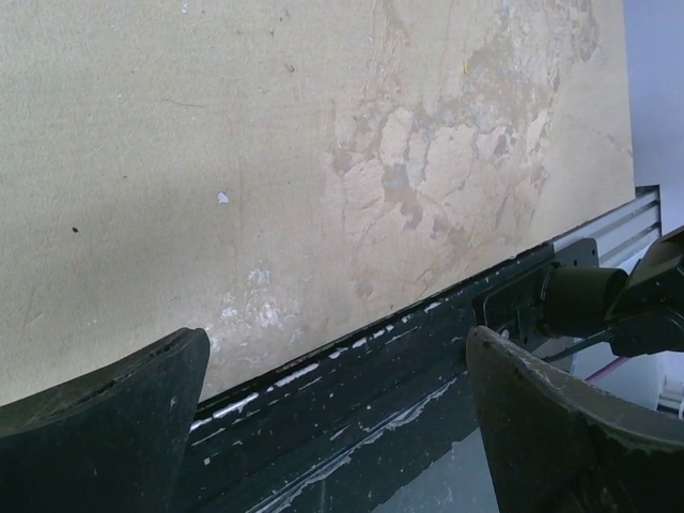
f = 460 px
Prompt: Pixel (388, 413) and pixel (565, 261): which of them is farther from the lens?
Response: Probably pixel (565, 261).

Prompt: I need to know which is nearer the camera, pixel (400, 95) or pixel (466, 247).
Response: Pixel (400, 95) is nearer.

Prompt: How far does pixel (512, 26) lie from the point of view of this shot? No need to be exact.
Response: It's about 0.38 m away.

Prompt: Pixel (250, 104) or pixel (602, 292): which one is nearer the camera?
Response: Pixel (250, 104), I think.

Prompt: Give the 3D distance separating pixel (565, 261) and pixel (466, 247). No need to be exact.
Response: Estimated: 0.14 m.

Prompt: How far apart are pixel (388, 413) and pixel (250, 104) in real space, point to point? No need to be exact.
Response: Looks like 0.21 m.

